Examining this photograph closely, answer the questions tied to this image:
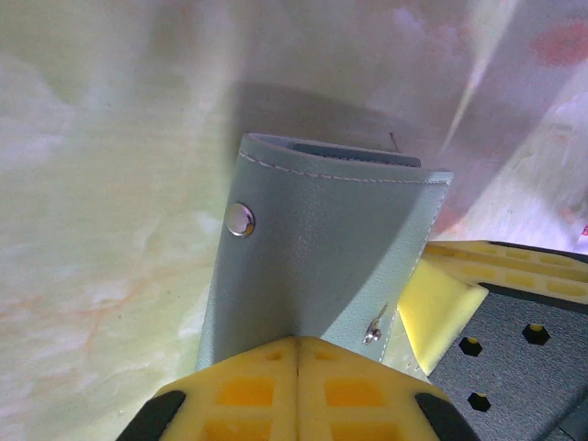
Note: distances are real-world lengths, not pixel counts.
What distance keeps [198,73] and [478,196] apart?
16.2 cm

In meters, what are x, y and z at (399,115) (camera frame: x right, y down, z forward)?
(0.032, -0.032, 0.109)

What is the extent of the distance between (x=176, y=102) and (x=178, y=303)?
4.4 centimetres

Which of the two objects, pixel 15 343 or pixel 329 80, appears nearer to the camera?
pixel 15 343

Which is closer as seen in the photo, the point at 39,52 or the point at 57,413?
the point at 39,52

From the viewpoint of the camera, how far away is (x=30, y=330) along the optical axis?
63 millimetres

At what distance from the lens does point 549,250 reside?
14.2cm

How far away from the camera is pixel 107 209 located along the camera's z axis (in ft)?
0.208

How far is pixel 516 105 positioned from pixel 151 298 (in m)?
0.177

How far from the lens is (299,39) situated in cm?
7.5

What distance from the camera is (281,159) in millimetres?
68

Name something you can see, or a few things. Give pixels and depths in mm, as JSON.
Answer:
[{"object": "metal snap stud", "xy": [241, 220], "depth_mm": 72}]

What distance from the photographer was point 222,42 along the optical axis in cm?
6.5

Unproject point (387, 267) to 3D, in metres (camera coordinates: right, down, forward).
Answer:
(0.027, 0.014, 0.103)

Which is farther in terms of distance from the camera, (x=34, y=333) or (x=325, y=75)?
(x=325, y=75)

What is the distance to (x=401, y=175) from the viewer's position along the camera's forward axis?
0.089m

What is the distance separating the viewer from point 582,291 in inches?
4.14

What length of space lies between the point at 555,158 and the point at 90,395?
0.302 m
